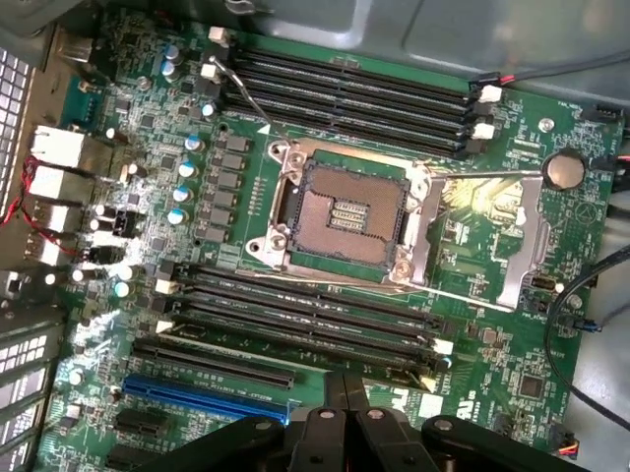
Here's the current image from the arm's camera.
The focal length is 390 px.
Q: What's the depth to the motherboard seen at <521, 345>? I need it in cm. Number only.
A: 21.8
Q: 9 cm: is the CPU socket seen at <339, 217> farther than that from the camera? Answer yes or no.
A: Yes
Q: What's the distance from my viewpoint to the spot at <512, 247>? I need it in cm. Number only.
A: 22.0
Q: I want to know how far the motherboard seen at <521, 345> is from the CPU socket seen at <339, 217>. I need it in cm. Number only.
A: 12.6
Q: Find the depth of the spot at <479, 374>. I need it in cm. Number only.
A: 21.8
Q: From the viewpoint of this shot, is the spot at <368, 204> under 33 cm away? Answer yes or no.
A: Yes
